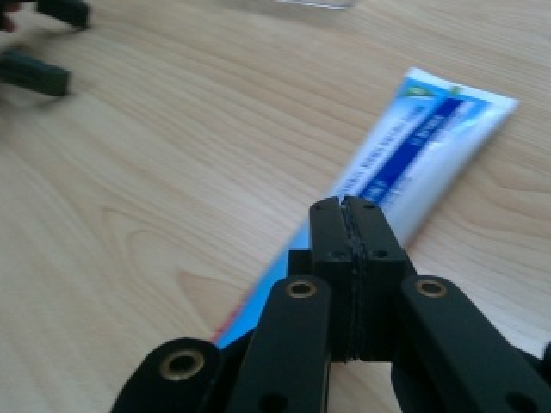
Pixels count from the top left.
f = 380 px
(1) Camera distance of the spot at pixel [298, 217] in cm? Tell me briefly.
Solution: Close to 18.9 cm.
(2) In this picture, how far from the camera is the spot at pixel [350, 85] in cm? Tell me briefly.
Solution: It's 22.8 cm away.
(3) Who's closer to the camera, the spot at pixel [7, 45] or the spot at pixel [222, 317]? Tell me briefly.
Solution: Going with the spot at pixel [222, 317].
